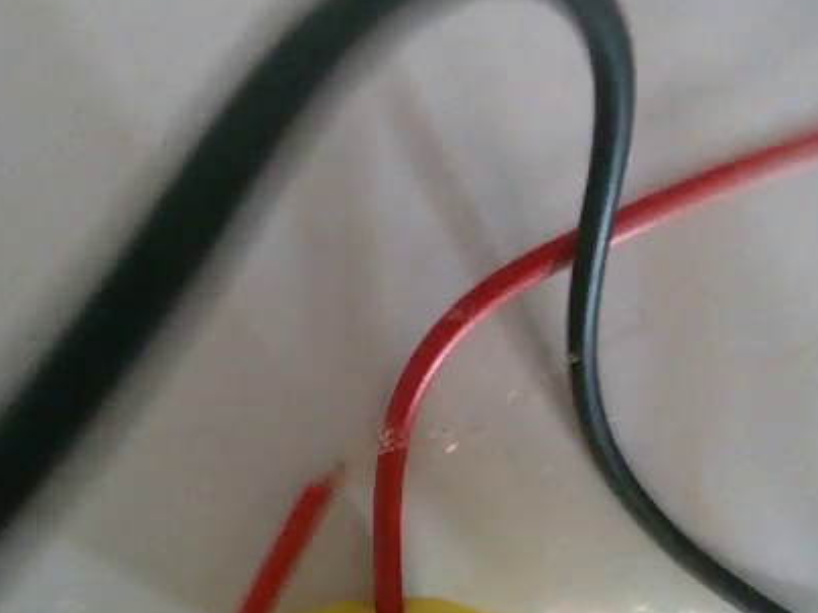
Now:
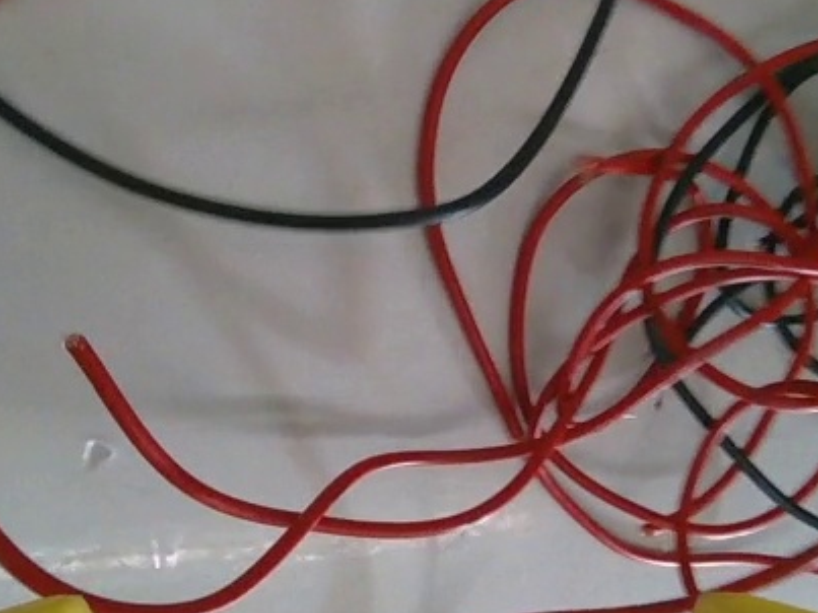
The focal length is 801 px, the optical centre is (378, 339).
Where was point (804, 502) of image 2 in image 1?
out of view
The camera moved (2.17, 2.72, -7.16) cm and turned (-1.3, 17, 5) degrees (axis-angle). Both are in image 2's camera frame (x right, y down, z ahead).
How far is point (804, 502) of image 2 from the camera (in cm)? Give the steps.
In image 1: out of view, so can't triangulate
Depth: about 23.2 cm
